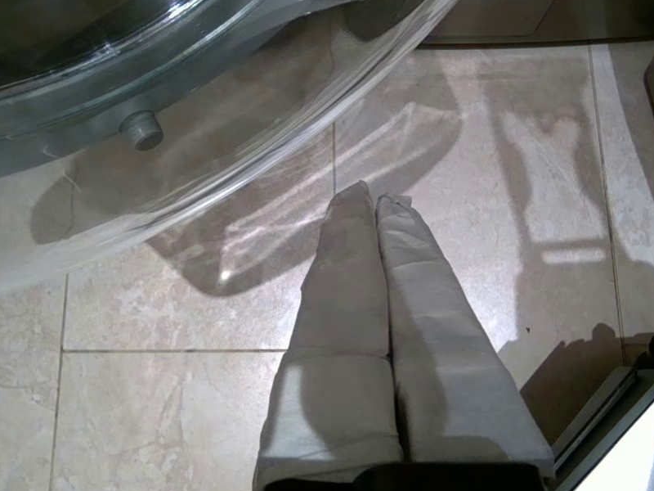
[request] Would you say the point at [550, 61] sits under 100cm away from the camera? (Y/N)
[reply] Y.
[request] Need depth of the point at [307, 179] from the camera.
[reply] Roughly 66.6cm from the viewpoint.
[request] Please report the distance between the lens and the point at [123, 482].
[reply] Somewhere near 60.8cm.
[request] From this vantage point, how far off is the point at [517, 202]?
[reply] Somewhere near 65.3cm.
[request] What distance separates the point at [550, 61] from the point at [307, 179]?
[reply] About 35.0cm.
[request] At what distance from the camera does the point at [220, 286] appear?
[reply] About 64.5cm.
[request] what is distance of the point at [630, 461] to the camera
[reply] Estimated at 36.3cm.
